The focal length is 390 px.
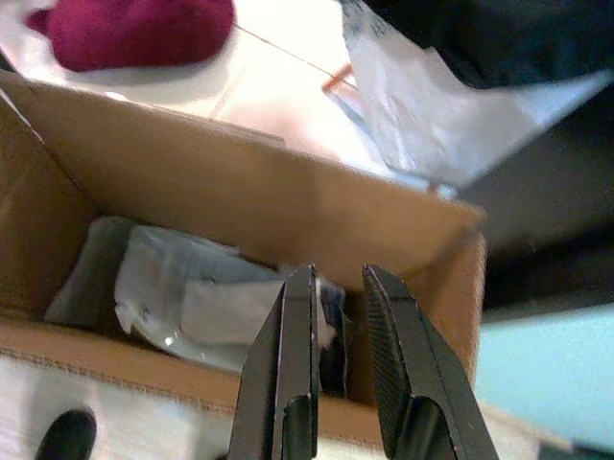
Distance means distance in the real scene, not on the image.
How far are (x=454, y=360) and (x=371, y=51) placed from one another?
534 mm

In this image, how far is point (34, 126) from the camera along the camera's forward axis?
356mm

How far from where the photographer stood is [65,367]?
0.856 feet

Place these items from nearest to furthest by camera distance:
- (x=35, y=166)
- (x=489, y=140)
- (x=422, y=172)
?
(x=35, y=166)
(x=489, y=140)
(x=422, y=172)

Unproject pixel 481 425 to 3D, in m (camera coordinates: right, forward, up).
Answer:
(0.029, 0.065, -0.034)

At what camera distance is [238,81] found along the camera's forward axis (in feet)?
2.725

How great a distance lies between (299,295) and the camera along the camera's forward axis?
0.296ft

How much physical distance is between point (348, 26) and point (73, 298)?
523 millimetres

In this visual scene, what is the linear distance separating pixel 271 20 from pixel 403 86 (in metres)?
0.508

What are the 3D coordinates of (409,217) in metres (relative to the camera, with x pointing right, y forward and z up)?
(0.091, 0.347, 0.007)

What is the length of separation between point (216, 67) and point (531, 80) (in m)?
0.630

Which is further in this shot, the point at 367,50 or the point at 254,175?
the point at 367,50

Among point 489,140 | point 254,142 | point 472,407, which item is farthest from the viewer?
point 489,140

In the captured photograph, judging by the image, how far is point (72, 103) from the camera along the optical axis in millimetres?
309

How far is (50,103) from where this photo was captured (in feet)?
1.035

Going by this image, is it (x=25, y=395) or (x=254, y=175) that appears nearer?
(x=254, y=175)

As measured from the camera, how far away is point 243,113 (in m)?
0.810

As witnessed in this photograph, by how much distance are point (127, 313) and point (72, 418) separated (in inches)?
10.09

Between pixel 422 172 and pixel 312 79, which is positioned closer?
pixel 422 172

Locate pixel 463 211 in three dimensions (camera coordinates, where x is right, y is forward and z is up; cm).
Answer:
(12.7, 31.6, 1.1)

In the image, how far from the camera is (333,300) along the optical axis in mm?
593

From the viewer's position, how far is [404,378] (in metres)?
0.072

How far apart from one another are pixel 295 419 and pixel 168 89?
0.838 metres
